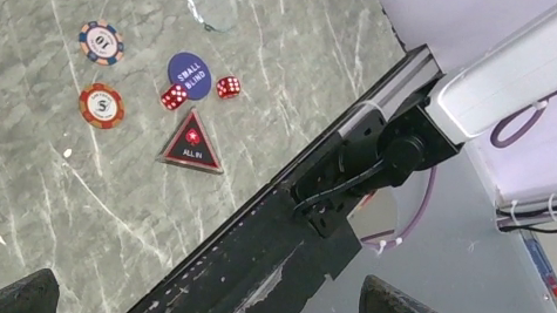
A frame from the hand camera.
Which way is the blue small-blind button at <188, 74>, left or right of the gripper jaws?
Left.

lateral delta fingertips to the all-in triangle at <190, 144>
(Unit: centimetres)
Left by 3.2 centimeters.

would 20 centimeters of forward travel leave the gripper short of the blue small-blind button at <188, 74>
Yes.

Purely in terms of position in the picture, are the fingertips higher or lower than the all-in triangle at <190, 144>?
Lower.

